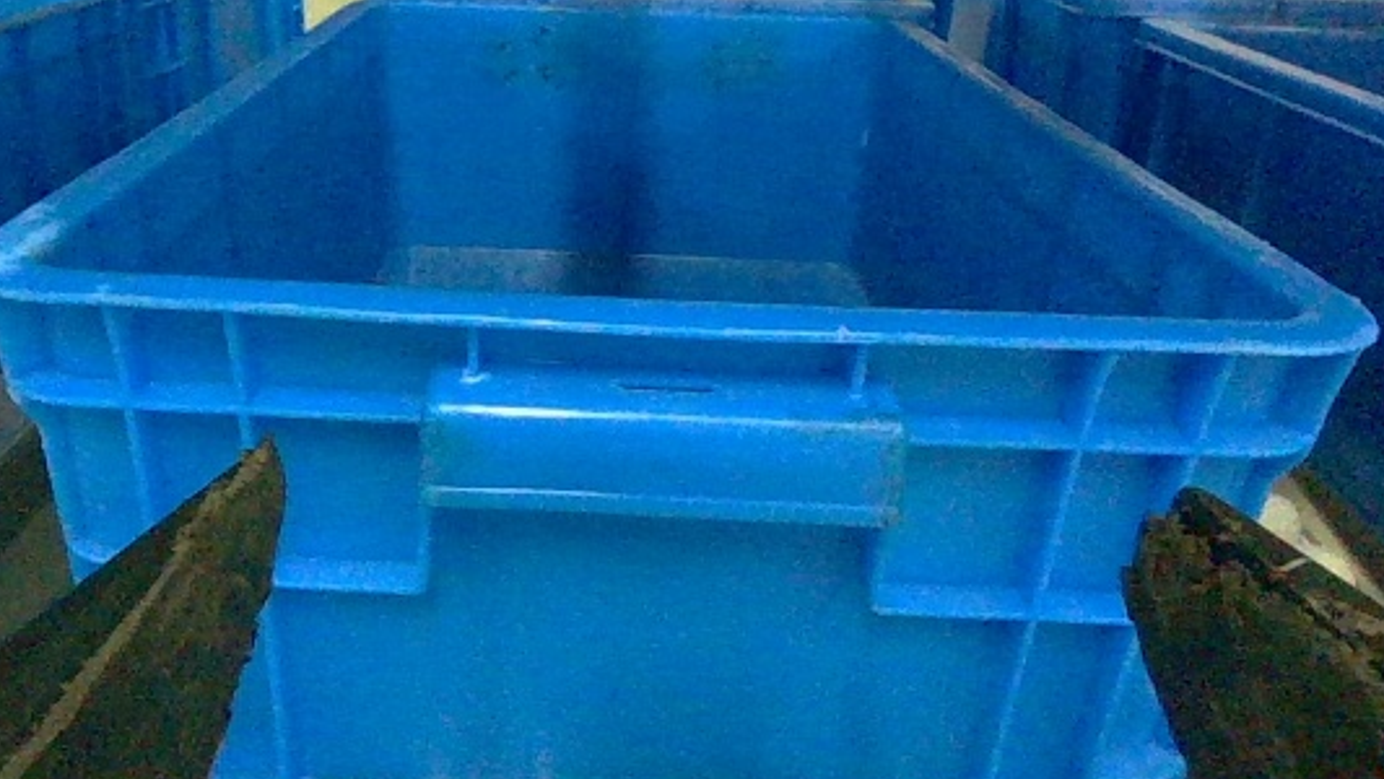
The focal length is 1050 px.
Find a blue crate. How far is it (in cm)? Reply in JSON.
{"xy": [673, 328], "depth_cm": 21.6}
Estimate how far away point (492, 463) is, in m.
0.222
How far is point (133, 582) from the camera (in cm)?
8.1
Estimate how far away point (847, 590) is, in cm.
25.0
